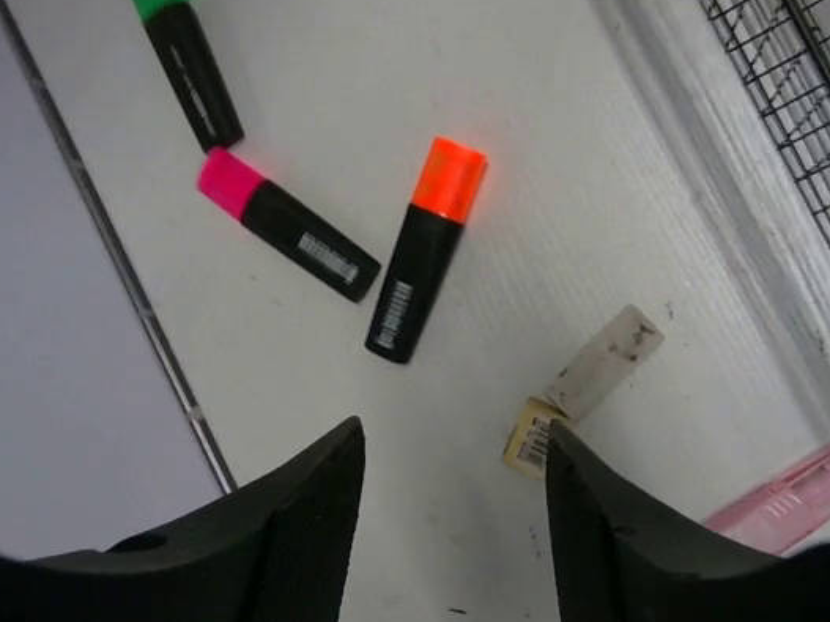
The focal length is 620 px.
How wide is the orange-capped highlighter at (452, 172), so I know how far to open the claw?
0.025 metres

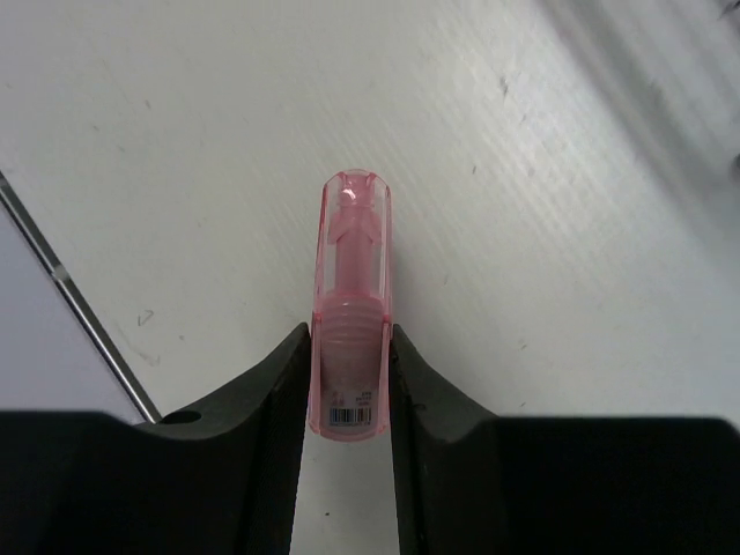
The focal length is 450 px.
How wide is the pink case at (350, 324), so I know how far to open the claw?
0.022 metres

